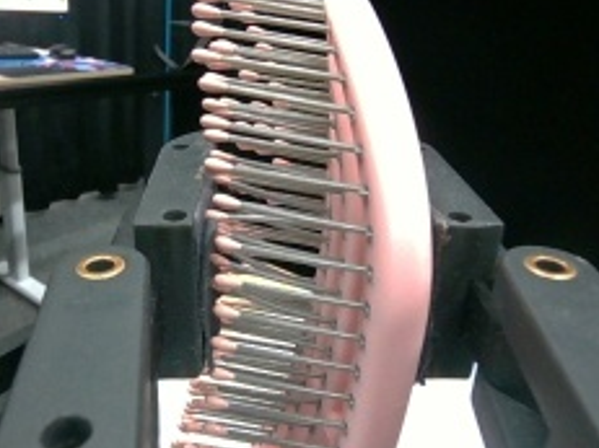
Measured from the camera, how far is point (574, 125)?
1.055m

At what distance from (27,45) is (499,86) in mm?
1410

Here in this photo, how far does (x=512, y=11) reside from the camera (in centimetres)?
105.9

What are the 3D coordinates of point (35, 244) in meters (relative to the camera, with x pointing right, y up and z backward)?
(-0.957, -0.075, -1.970)

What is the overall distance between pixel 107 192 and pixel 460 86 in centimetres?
175.4

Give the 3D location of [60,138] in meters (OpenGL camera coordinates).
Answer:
(-0.958, 0.343, -2.180)

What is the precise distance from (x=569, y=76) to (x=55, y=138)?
6.046ft

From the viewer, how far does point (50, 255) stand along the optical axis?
6.274 ft

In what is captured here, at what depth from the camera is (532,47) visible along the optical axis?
1.058 metres

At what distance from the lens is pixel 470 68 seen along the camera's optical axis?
3.736 ft

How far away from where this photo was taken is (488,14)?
1086mm

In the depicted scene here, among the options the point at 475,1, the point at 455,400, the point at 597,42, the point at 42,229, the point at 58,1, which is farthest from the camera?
the point at 42,229

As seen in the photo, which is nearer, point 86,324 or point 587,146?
point 86,324

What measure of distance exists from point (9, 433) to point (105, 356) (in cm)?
1.3

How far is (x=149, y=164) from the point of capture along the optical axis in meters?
2.507

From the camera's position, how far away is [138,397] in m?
0.056

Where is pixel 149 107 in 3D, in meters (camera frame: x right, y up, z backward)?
(-0.663, 0.513, -2.418)

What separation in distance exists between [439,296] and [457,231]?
0.036ft

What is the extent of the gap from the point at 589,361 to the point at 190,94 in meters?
1.372

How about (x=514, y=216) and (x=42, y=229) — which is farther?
(x=42, y=229)

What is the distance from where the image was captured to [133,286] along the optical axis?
0.073 m

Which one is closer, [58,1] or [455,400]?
[455,400]

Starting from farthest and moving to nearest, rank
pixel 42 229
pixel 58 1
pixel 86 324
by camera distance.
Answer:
pixel 42 229 > pixel 58 1 > pixel 86 324
